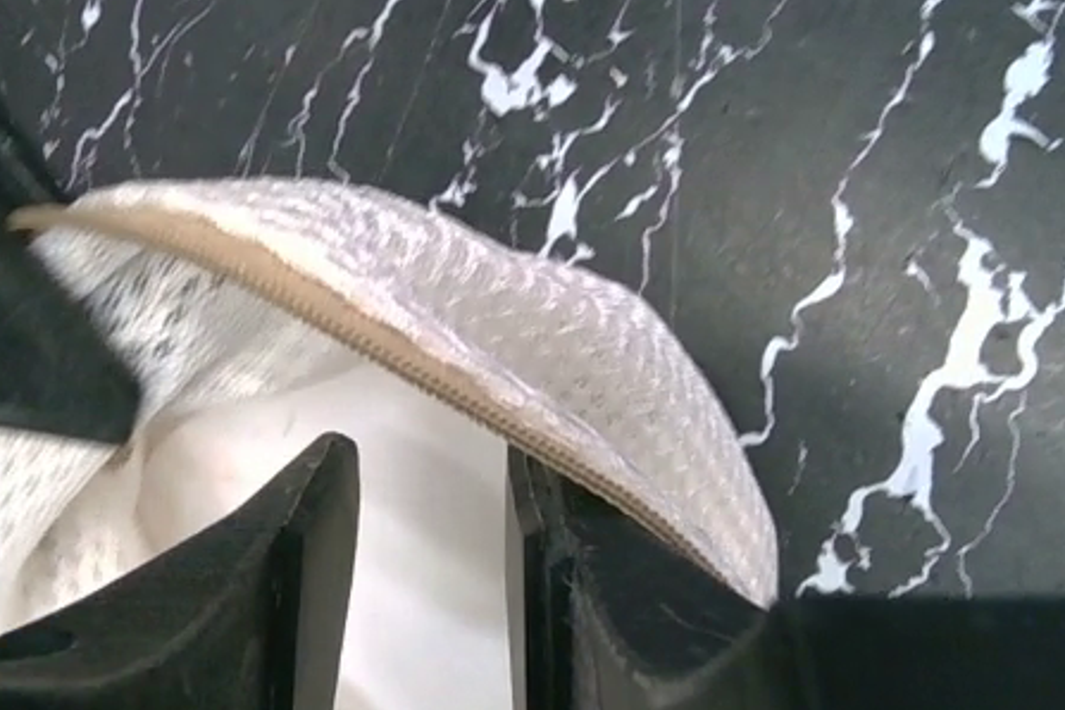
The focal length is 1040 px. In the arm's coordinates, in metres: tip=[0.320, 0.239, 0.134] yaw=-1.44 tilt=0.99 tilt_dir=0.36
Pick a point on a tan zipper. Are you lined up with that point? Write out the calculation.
Tan zipper: at (165, 229)
Where the gripper would land if lowered vertically: (593, 433)
Gap right in the picture ~ -0.020 m
Gap up in the picture ~ 0.027 m
Picture right, in the arm's axes = (cos(yaw), sin(yaw)) = (cos(-1.44), sin(-1.44)) = (0.130, -0.991)
Picture up, in the arm's axes = (-sin(yaw), cos(yaw)) = (0.991, 0.130)
Move = gap right * picture right + gap up * picture up = -0.020 * (0.130, -0.991) + 0.027 * (0.991, 0.130) = (0.024, 0.023) m
New position = tip + move = (0.320, 0.239) + (0.024, 0.023) = (0.344, 0.262) m
Length of the move = sqrt(0.024**2 + 0.023**2) = 0.033 m
Lined up (within 0.02 m)? 0.033 >= 0.02, so no
